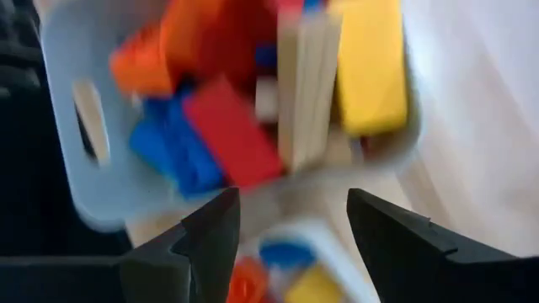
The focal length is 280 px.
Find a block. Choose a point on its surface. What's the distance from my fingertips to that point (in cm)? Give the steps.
Where the fingertips would meet: at (301, 198), depth ≈ 10.9 cm
Block: at (220, 112), depth ≈ 14.3 cm
Ahead = object depth - fingertip depth = 14.3 - 10.9 = 3.4 cm
Right of the fingertips ≈ -3.9 cm
Down from the fingertips ≈ -3.9 cm
Total distance = √(ahead² + right² + down²) = √(3.4² + (-3.9)² + (-3.9)²) = 6.5 cm
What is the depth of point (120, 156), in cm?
18.2
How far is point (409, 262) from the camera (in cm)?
6.8
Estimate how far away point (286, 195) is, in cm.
21.6
